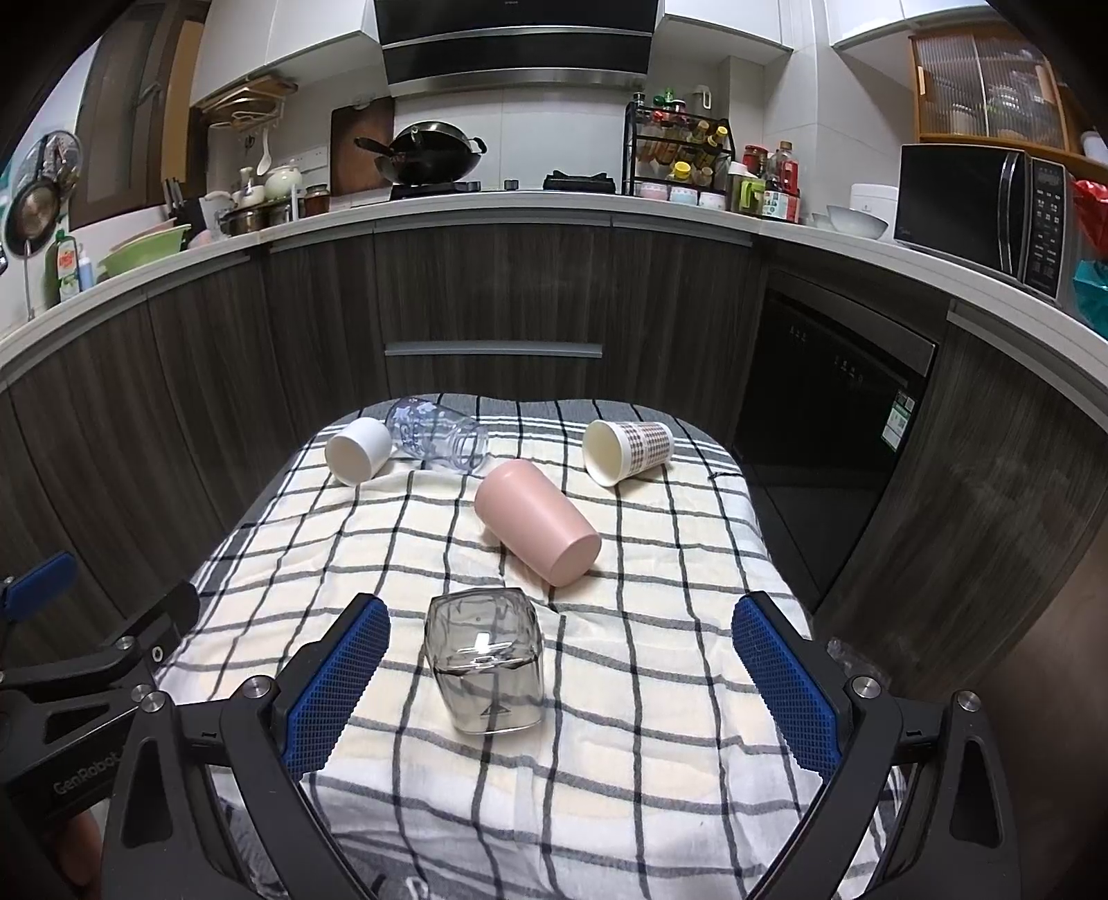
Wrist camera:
the pink cup seen at (517, 501)_width: 6.5 centimeters
the patterned paper cup seen at (617, 451)_width: 6.0 centimeters
estimated 3D distance, the white cup seen at (359, 448) to the patterned paper cup seen at (617, 451): 28.2 centimeters
the pink cup seen at (517, 501) major axis length: 12.0 centimeters
more remote of the white cup seen at (359, 448) and the pink cup seen at (517, 501): the white cup
